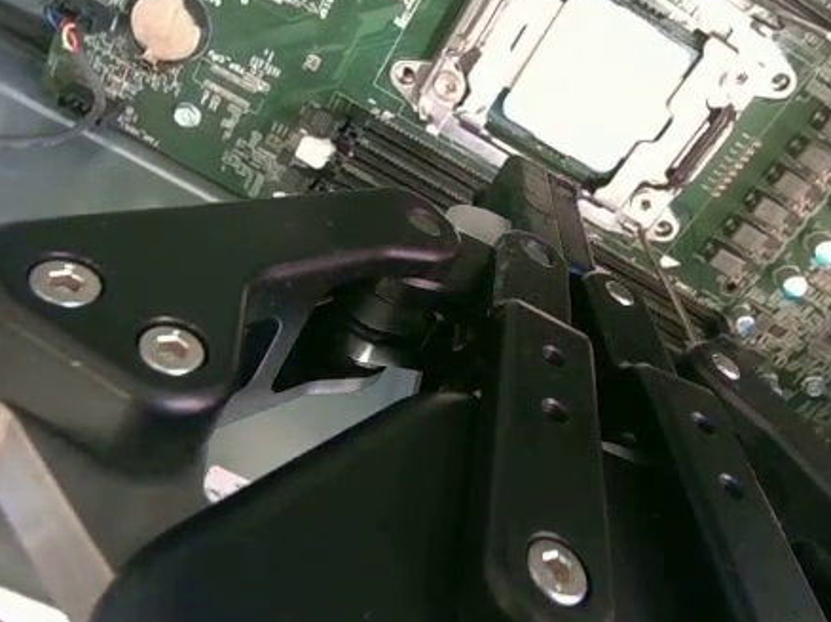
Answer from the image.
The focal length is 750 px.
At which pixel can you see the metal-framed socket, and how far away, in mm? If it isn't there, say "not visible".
(443, 73), 220mm
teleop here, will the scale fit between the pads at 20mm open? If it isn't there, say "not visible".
not visible
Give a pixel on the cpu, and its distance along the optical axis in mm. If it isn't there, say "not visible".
(606, 73), 215mm
